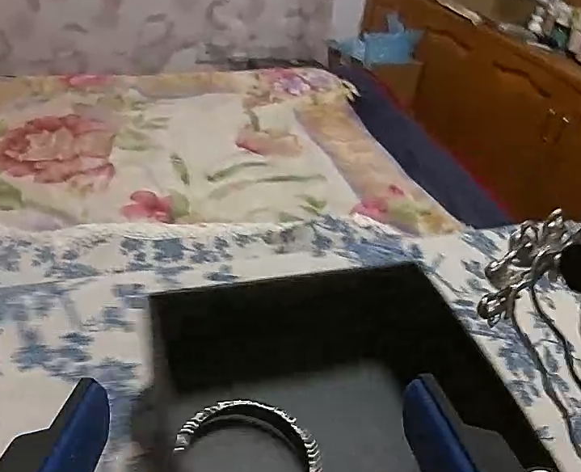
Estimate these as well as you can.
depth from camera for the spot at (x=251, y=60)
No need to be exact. 206 cm
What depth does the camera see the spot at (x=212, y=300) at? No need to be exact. 20 cm
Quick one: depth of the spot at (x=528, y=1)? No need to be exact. 151 cm
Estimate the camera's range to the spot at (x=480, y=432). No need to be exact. 9 cm
